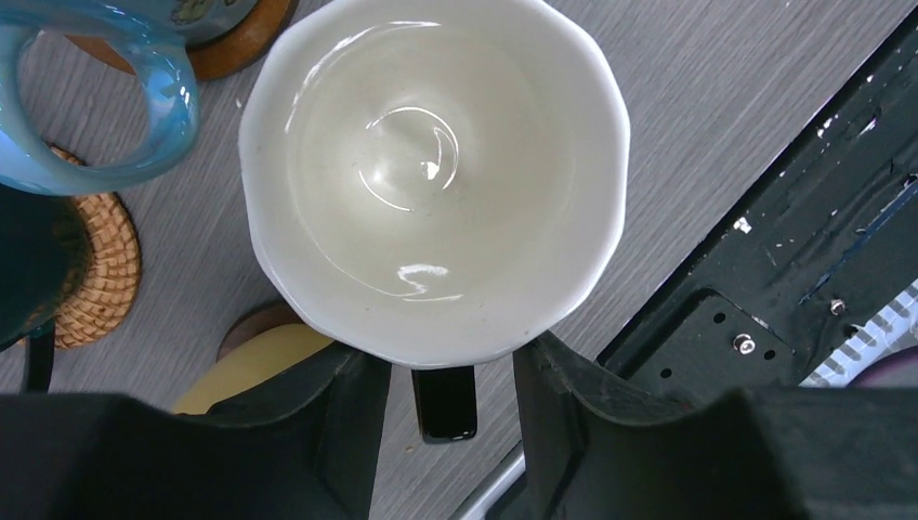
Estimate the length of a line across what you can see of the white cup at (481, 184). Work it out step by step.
True size ≈ 8.7 cm
Edges: (244, 184), (625, 184)
Apparent size = 625 − 244 = 381 px
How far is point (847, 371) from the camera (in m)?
0.26
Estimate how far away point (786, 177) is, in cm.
22.4
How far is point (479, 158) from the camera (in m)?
0.13
